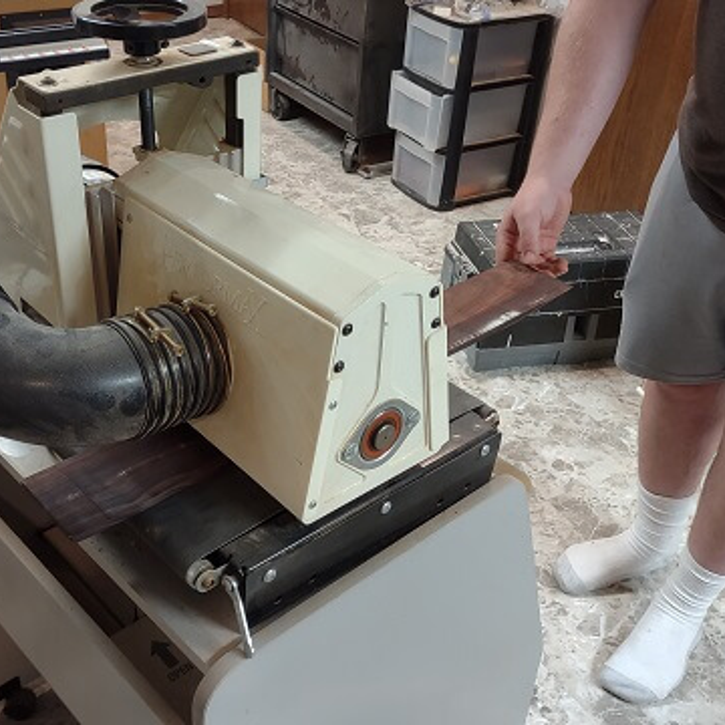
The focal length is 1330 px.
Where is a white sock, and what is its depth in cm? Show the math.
Position in the image: (663, 635)
Edges: (623, 697), (707, 570)
Apparent size = √((707 - 623)² + (697 - 570)²) = 152 px
Real size ≈ 23.4 cm
Distance from the camera = focal length · real size / apparent size = 1330 · 23.4 / 152 = 204.7 cm
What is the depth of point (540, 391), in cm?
270.5
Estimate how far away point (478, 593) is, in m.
1.459
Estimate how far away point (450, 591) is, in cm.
142.7
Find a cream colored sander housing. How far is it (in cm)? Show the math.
Position in the image: (293, 329)
Edges: (148, 160), (409, 466)
Apparent size = √((409 - 148)² + (466 - 160)²) = 402 px
Real size ≈ 38.4 cm
Distance from the camera = focal length · real size / apparent size = 1330 · 38.4 / 402 = 127.0 cm
